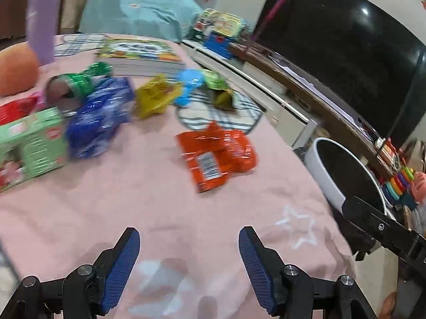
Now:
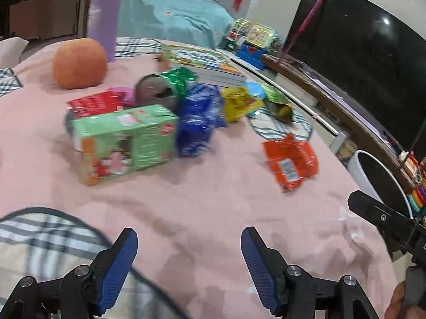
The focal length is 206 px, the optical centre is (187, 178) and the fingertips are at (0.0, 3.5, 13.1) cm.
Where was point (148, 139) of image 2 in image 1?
[37, 146]
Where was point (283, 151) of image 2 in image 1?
[202, 143]
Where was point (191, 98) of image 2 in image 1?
[94, 95]
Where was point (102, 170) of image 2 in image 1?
[0, 181]
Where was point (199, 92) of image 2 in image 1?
[106, 86]
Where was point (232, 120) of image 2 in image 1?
[150, 112]
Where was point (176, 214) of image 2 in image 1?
[60, 222]
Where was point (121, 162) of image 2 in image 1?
[16, 171]
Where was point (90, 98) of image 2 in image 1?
out of view
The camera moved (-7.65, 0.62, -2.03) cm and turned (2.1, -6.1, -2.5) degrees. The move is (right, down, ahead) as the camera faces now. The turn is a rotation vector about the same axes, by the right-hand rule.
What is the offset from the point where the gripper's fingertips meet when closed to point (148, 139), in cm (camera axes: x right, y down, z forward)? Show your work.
Same point in image 1: (37, 146)
Lens distortion: too large to triangulate
Depth by eye ≈ 17.1 cm
Right of the camera = (x - centre x) × depth / focal length = (148 - 187) × 17.1 / 206 = -3.2 cm
Down from the camera = (y - centre y) × depth / focal length = (139 - 178) × 17.1 / 206 = -3.2 cm
Offset = (right, down, depth) - fingertips = (-3.2, -3.2, 17.1) - (0.0, 3.5, 13.1) = (-3.2, -6.7, 4.0) cm
Between the fingers? no
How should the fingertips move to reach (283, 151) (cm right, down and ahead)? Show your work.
Same point in image 1: (202, 143)
Lens distortion: too large to triangulate
Depth by eye ≈ 22.7 cm
Right of the camera ≈ 11.6 cm
Down from the camera ≈ -3.3 cm
Offset = (right, down, depth) - fingertips = (11.6, -3.3, 22.7) - (0.0, 3.5, 13.1) = (11.6, -6.8, 9.6) cm
Between the fingers? no
